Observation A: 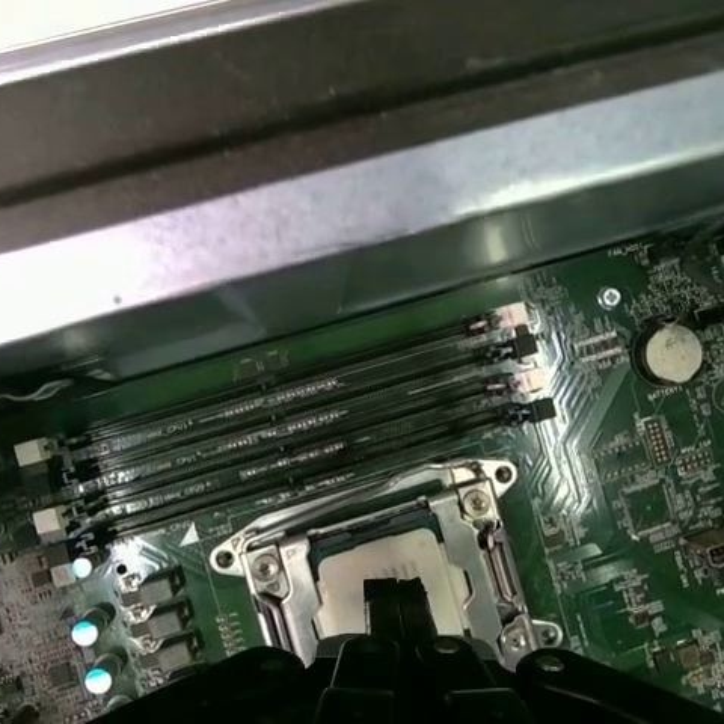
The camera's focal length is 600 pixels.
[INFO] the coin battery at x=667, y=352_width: 2.4 cm
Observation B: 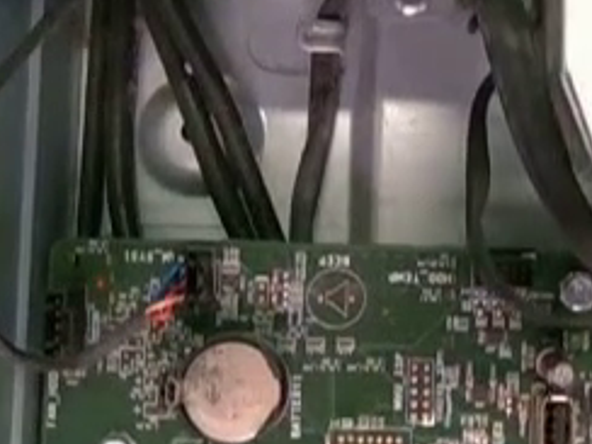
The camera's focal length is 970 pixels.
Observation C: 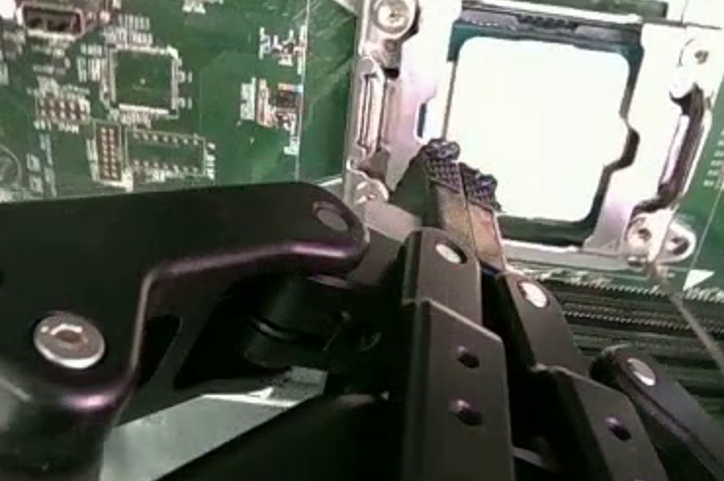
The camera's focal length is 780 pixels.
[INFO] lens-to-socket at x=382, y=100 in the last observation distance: 18.2 cm
